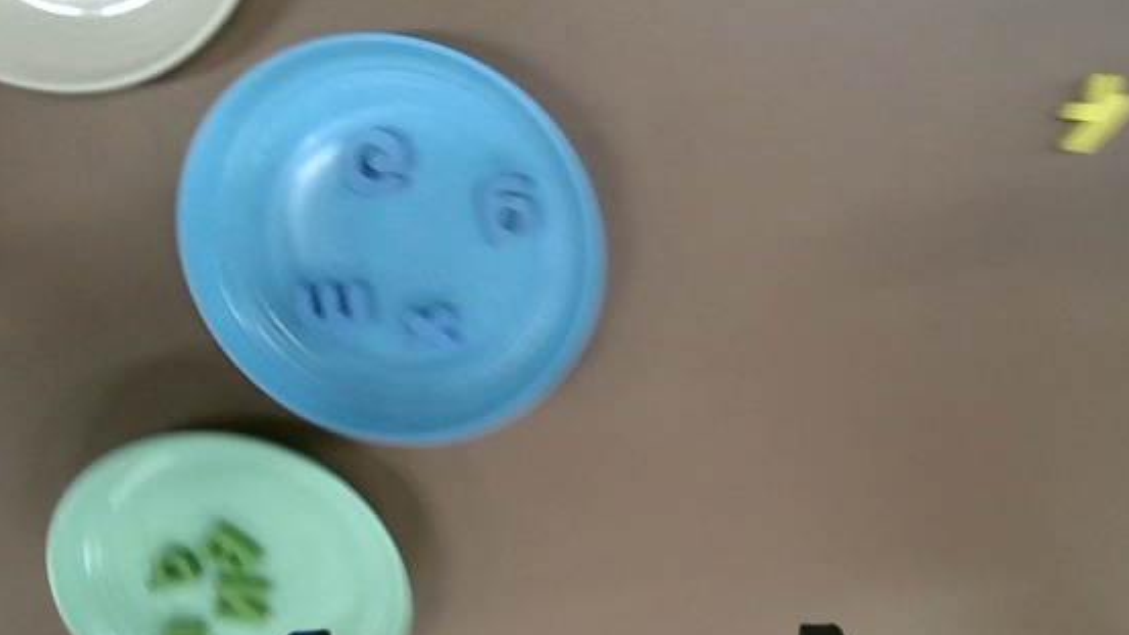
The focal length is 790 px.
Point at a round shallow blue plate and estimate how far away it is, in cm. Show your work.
Pixel: (395, 239)
Edges: (178, 239), (603, 239)
Size in the image = 603 − 178 = 425 px
Physical size ≈ 19.9 cm
Distance = focal length × physical size / size in the image = 790 × 19.9 / 425 = 37.0 cm
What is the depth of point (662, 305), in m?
0.415
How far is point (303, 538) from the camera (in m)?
0.450
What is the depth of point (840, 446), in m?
0.450
